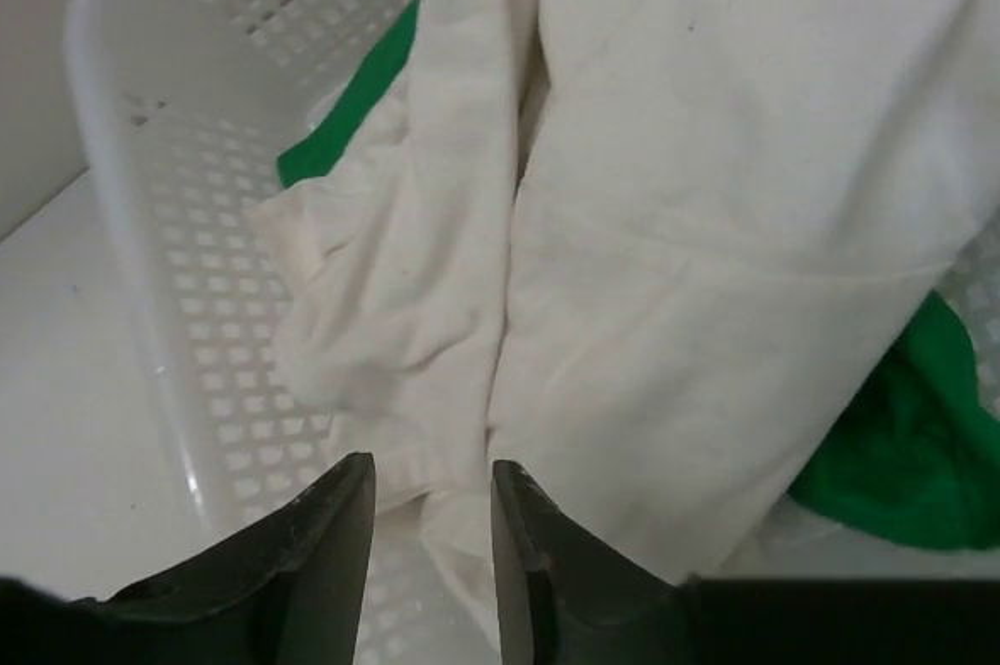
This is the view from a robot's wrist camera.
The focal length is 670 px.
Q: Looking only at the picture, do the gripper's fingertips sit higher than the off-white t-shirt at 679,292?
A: No.
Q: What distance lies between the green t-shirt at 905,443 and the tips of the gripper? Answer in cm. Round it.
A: I estimate 14 cm.
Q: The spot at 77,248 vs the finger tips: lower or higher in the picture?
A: The spot at 77,248 is higher in the picture.
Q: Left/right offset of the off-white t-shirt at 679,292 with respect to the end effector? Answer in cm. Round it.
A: 7 cm right.
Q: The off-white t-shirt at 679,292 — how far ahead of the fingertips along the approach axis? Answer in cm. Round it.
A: 6 cm forward.
